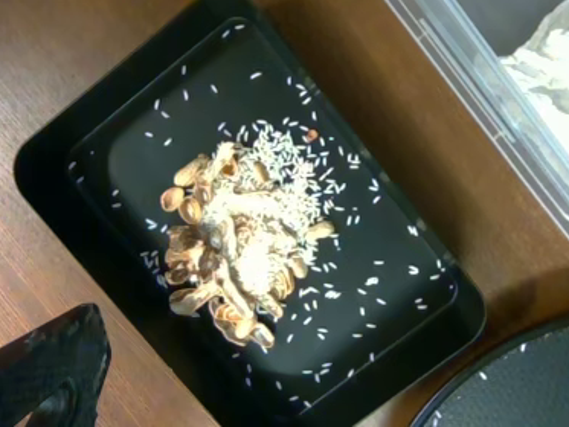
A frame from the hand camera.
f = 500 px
To line up with the black tray seen at 107,159, the gripper must shift left.
The along-axis distance from the fingertips to the black tray seen at 107,159 works out to 23.1 cm.
